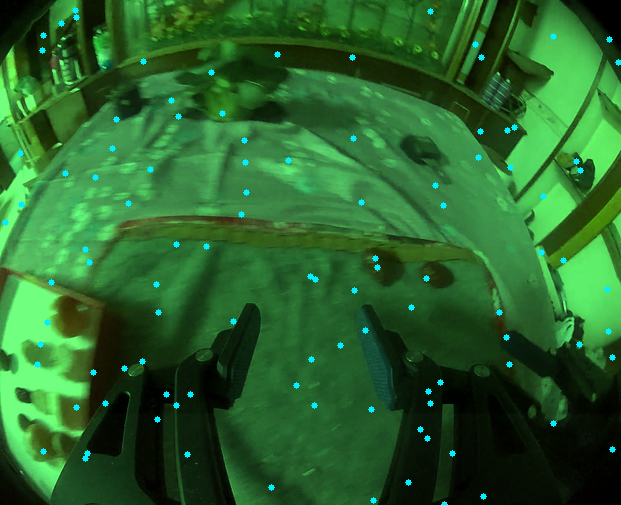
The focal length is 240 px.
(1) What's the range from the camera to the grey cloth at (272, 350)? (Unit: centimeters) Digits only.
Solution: 15.3
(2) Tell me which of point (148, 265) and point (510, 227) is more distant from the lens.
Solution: point (510, 227)
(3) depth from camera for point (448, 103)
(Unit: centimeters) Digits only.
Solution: 96.8
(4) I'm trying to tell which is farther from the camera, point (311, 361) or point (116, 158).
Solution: point (116, 158)
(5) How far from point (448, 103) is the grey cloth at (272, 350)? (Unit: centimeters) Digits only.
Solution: 146.4
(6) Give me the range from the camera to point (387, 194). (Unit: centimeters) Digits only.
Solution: 22.7
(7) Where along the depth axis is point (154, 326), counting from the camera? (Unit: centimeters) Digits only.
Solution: 14.4
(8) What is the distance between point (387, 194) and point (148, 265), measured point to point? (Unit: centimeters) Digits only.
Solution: 22.9
